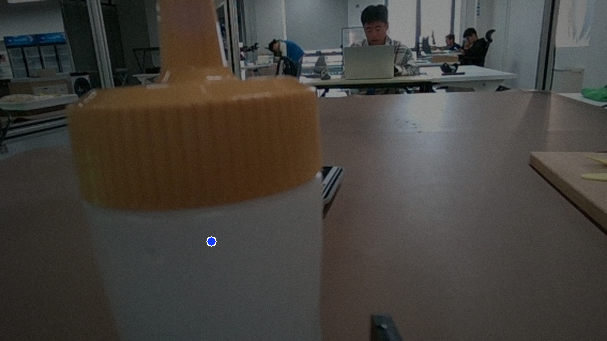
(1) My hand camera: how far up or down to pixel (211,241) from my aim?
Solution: 2.2 in up.
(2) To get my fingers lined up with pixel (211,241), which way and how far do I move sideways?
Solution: That's 0.3 in to the left.
